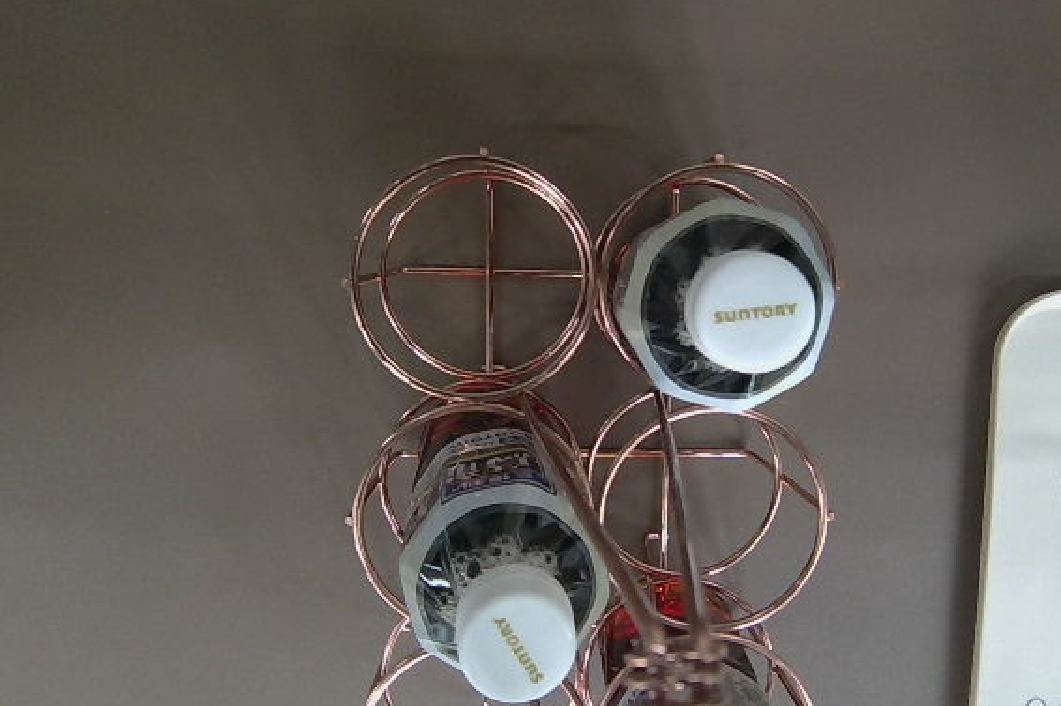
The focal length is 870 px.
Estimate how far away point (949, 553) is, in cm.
45.2
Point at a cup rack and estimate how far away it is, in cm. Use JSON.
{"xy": [681, 658], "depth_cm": 16.6}
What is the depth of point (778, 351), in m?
0.217
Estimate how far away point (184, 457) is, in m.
0.418
